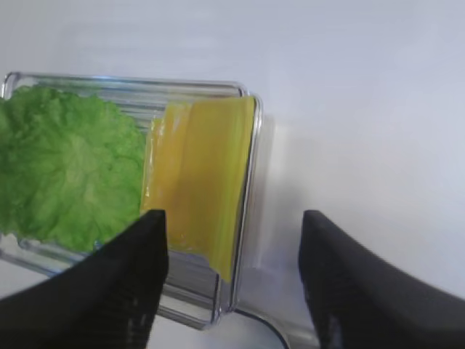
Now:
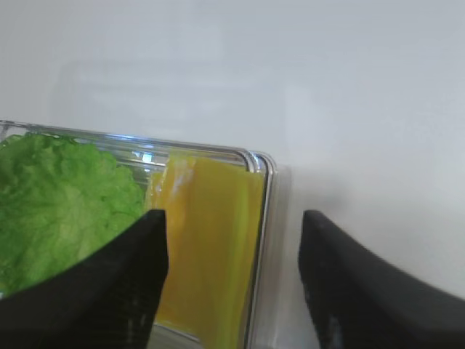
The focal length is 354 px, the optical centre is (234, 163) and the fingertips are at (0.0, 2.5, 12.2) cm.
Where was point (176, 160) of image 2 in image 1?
[174, 106]
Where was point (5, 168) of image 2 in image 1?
[16, 115]
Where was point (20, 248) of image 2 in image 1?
[30, 190]
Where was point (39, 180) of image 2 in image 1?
[47, 129]
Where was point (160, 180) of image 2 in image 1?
[160, 126]
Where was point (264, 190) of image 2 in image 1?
[252, 130]
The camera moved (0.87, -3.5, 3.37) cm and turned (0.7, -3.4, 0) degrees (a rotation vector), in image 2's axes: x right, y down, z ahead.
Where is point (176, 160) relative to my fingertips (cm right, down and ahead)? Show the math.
In image 1: (174, 106)
Lens distortion: small
Corrected for the turn = (174, 106) rotated by (-0.7, 3.4, 0) degrees = (196, 111)
Disparity in y = 111 - 160 = -49 px
Pixels from centre = 111 - 163 = -52 px
Depth = (focal length * move down - pixels from centre * move ahead) / disparity = (354 * (-3.5) - (-52) * 3.37) / (-49) = (-1239 - (-175.24)) / (-49) = -1063.76 / (-49) = 21.7 cm
Right of the camera = (x - centre x) * depth / focal length = (176 - 234) * 21.7 / 354 = -3.6 cm
Down from the camera = (y - centre y) * depth / focal length = (160 - 163) * 21.7 / 354 = -0.2 cm
From the fingertips = (right, down, depth) - fingertips = (-3.6, -0.2, 21.7) - (0.0, 2.5, 12.2) = (-3.6, -2.7, 9.5) cm
Is that point where the fingertips would close? no
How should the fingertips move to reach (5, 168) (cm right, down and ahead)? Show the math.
In image 1: (16, 115)
Lens distortion: small
Corrected for the turn = (16, 115) rotated by (-0.7, 3.4, 0) degrees = (44, 121)
Disparity in y = 121 - 168 = -47 px
Pixels from centre = 121 - 163 = -42 px
Depth = (focal length * move down - pixels from centre * move ahead) / disparity = (354 * (-3.5) - (-42) * 3.37) / (-47) = (-1239 - (-141.54)) / (-47) = -1097.46 / (-47) = 23.4 cm
Right of the camera = (x - centre x) * depth / focal length = (5 - 234) * 23.4 / 354 = -15.1 cm
Down from the camera = (y - centre y) * depth / focal length = (168 - 163) * 23.4 / 354 = 0.3 cm
From the fingertips = (right, down, depth) - fingertips = (-15.1, 0.3, 23.4) - (0.0, 2.5, 12.2) = (-15.1, -2.2, 11.2) cm
Is that point where the fingertips would close? no
